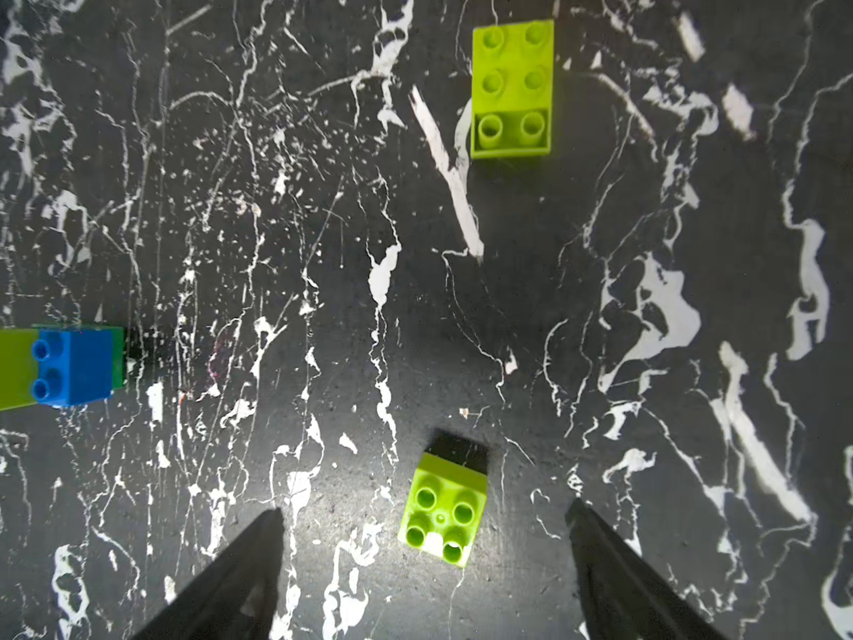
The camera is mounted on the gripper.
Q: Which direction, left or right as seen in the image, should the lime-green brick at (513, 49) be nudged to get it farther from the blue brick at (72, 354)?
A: Right.
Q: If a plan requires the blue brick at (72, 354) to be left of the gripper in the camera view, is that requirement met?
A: Yes.
